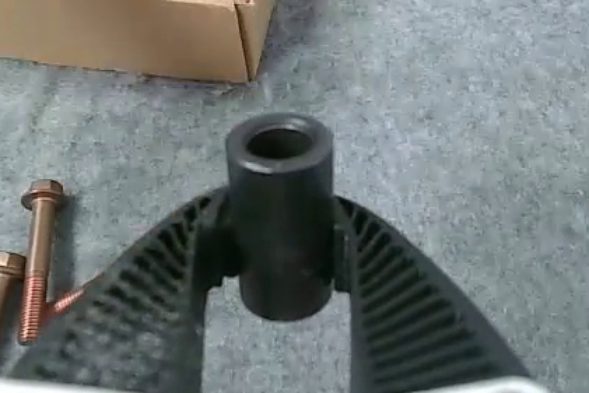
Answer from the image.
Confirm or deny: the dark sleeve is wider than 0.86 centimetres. Yes.
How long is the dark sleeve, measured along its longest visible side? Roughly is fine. 4 centimetres.
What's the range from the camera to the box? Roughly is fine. 32 centimetres.
